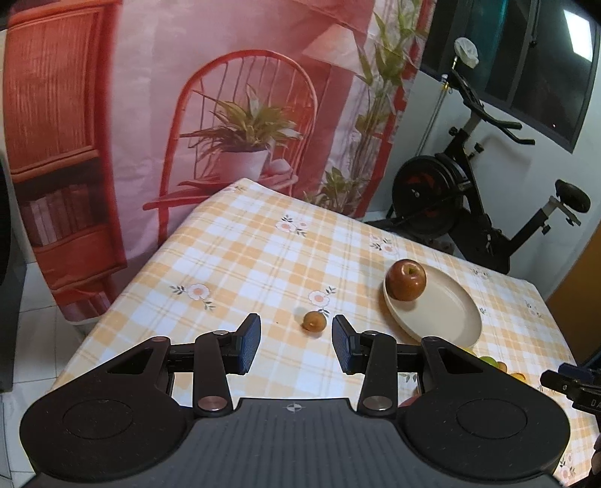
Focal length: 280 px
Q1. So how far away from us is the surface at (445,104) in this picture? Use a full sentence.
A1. The surface at (445,104) sits 143.9 centimetres from the camera.

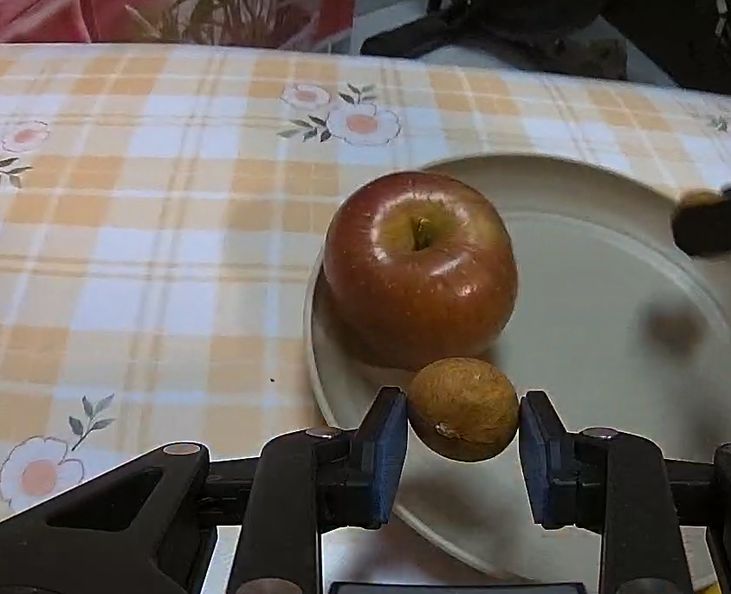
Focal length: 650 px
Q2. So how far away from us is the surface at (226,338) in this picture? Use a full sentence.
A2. The surface at (226,338) sits 23.4 centimetres from the camera.

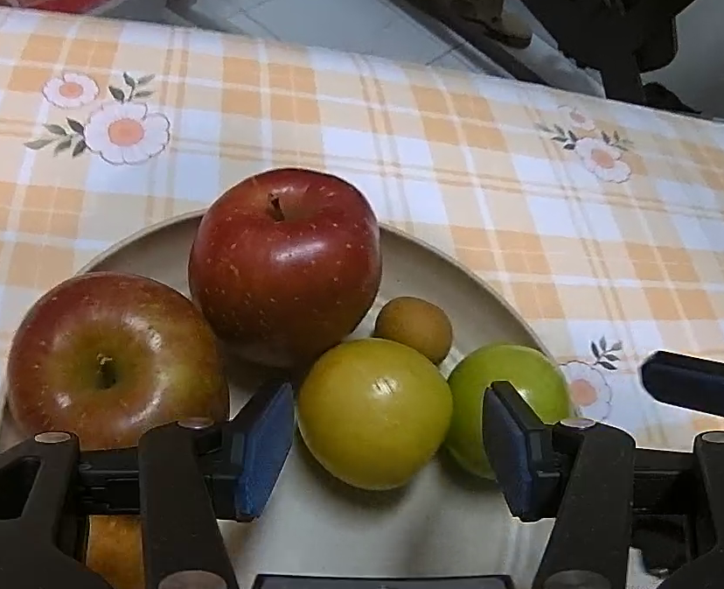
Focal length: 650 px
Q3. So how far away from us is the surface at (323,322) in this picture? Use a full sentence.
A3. The surface at (323,322) sits 19.4 centimetres from the camera.

